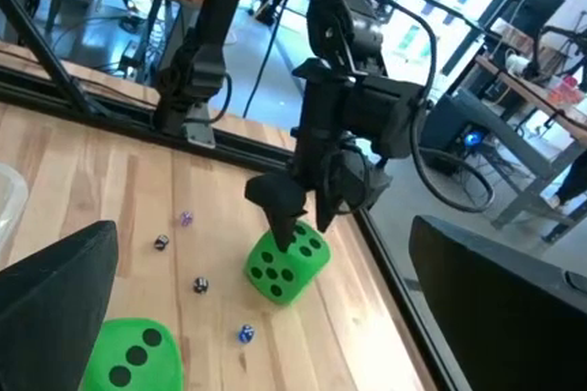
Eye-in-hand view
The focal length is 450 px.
Would the hand remain short of the bright green soft die seen at (282, 271) following a 30 cm forward move along its axis? Yes or no?
Answer: Yes
Give the lateral move that would center the gripper on the bright green soft die seen at (282, 271).
Answer: Right: 4.9 cm
Along the gripper's own up/down axis, how far is the bright green soft die seen at (282, 271) from the gripper's pointing line?
Answer: Down: 25.3 cm
